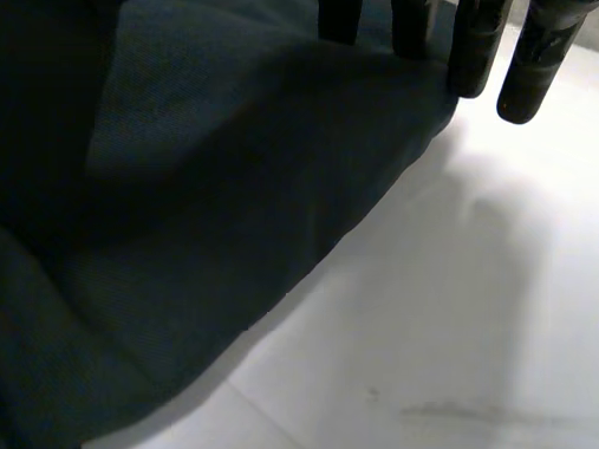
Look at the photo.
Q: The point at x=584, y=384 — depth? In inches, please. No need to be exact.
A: 5
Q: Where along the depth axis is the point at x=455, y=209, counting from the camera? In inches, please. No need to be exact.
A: 7
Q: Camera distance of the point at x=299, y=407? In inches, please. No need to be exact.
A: 4
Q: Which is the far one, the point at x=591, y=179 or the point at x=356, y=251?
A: point at x=591, y=179
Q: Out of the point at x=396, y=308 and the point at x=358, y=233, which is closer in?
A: point at x=396, y=308
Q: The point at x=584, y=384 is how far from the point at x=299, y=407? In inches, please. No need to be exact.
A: 3
